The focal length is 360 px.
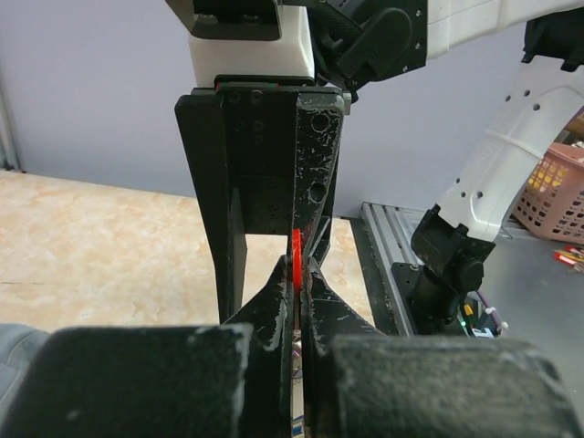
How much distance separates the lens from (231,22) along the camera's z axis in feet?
0.478

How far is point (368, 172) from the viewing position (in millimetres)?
734

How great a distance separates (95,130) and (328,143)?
680 millimetres

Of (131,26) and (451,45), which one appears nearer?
(451,45)

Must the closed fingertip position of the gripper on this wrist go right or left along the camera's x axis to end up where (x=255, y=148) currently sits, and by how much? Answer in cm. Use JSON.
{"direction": "left", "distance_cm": 2.2}

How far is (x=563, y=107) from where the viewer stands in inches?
13.56

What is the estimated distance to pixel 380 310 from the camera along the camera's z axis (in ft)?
1.683

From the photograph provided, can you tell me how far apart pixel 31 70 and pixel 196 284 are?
1.690 feet

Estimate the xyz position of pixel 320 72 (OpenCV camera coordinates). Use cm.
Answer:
(1.7, -10.2, 24.7)

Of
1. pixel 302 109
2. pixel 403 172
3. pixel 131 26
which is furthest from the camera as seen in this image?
pixel 403 172

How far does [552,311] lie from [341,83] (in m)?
0.535

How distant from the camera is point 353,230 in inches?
27.37

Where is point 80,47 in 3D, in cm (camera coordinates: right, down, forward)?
(-37.6, -29.9, 61.4)

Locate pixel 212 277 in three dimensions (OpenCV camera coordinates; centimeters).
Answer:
(-11.9, 8.2, 50.0)

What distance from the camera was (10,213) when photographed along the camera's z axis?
547mm

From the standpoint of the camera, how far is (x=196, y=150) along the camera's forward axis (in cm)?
16.6

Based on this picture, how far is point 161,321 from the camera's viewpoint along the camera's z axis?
0.421m

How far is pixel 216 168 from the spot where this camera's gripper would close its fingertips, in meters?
0.061

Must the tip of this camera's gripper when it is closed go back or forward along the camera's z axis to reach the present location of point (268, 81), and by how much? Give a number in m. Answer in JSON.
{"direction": "forward", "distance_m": 0.021}

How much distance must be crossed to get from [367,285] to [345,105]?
427 mm

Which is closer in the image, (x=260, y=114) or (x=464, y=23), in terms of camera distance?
(x=260, y=114)

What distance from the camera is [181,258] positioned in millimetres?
524

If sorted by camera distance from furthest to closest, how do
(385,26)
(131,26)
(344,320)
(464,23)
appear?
(131,26)
(464,23)
(385,26)
(344,320)

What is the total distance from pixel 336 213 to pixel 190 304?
41.9 centimetres

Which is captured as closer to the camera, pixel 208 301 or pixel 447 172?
pixel 208 301

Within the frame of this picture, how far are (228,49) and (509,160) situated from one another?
334mm

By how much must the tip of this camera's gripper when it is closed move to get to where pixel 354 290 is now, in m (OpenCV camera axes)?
(0.084, 0.086, 0.377)
